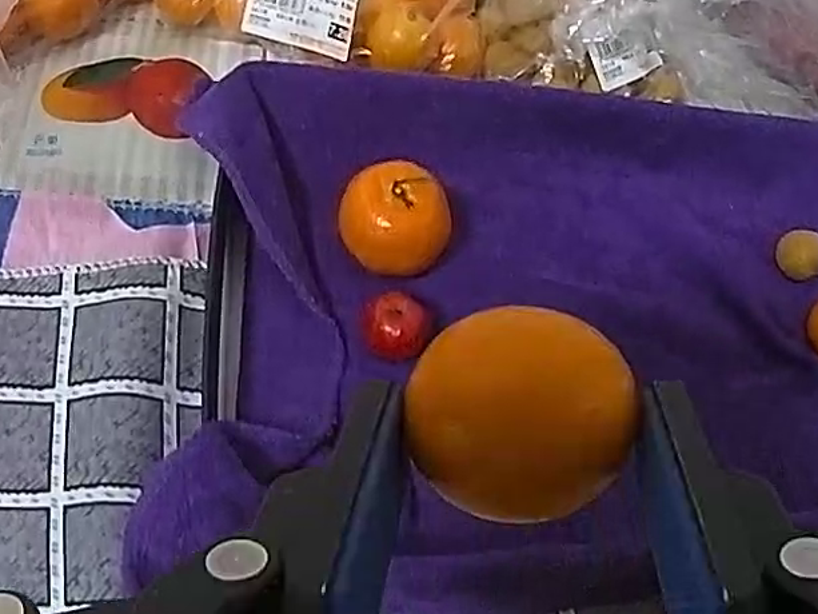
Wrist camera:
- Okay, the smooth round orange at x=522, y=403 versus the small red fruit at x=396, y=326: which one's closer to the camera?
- the smooth round orange
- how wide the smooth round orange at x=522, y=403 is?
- 3.2 centimetres
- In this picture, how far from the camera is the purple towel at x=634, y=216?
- 37.4 centimetres
